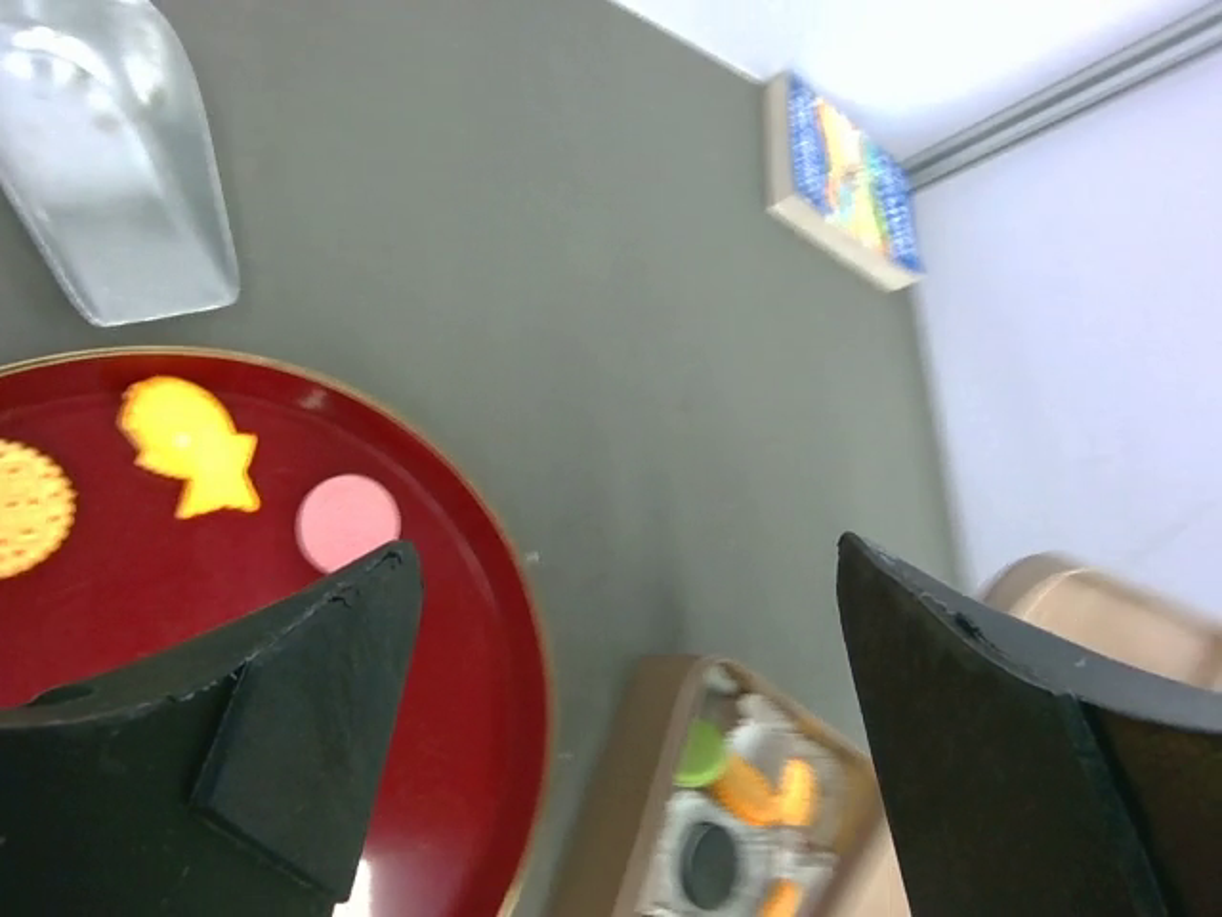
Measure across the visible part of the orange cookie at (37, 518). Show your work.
True span ≈ 4.0 cm
Edge pixels: (37, 451), (37, 564)
Apparent span = 564 - 451 = 113 px
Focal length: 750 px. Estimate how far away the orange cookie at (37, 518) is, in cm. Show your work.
Distance = focal length × true span / apparent span = 750 × 4.0 / 113 = 26.5 cm
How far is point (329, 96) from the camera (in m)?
0.38
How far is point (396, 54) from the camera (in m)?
0.41
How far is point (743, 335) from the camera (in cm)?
57.1
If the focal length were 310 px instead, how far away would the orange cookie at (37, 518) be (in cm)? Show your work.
Distance = focal length × true span / apparent span = 310 × 4.0 / 113 = 11.0 cm
